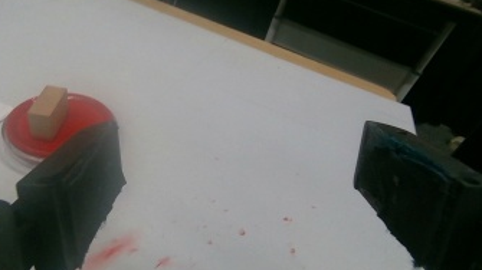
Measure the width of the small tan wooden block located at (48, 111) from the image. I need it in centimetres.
approx. 2.4 cm
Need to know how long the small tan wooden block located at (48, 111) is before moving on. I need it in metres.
approx. 0.040 m
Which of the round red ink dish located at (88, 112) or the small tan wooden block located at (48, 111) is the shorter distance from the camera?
the small tan wooden block
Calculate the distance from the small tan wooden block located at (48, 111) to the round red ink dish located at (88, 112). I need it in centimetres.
approx. 4.4 cm
